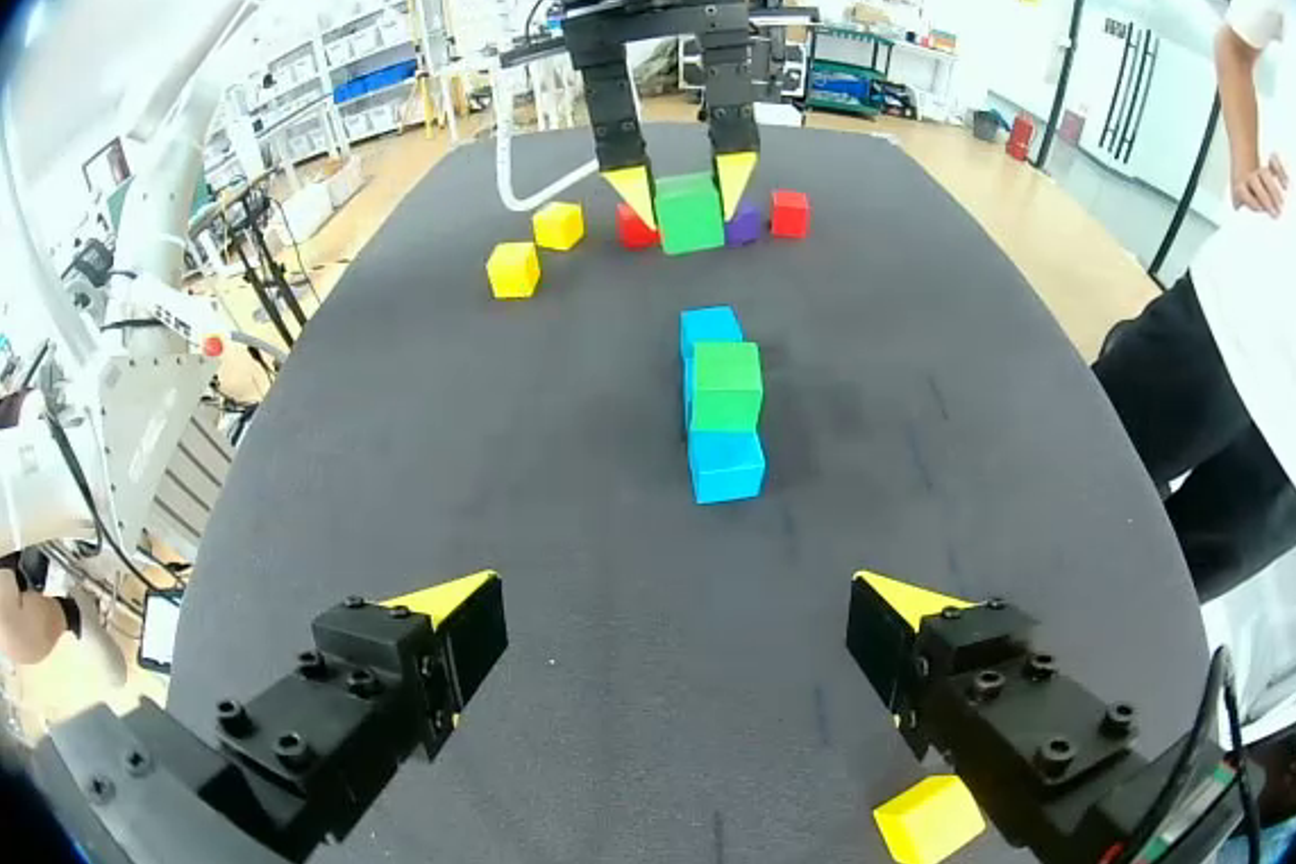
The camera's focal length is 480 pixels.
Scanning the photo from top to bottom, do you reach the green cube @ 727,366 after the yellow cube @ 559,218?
yes
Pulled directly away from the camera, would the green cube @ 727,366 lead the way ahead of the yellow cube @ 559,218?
no
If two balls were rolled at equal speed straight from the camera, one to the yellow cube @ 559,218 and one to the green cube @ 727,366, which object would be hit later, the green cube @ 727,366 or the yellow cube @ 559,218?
the yellow cube
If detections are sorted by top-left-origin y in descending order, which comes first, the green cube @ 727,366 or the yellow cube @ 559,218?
the green cube
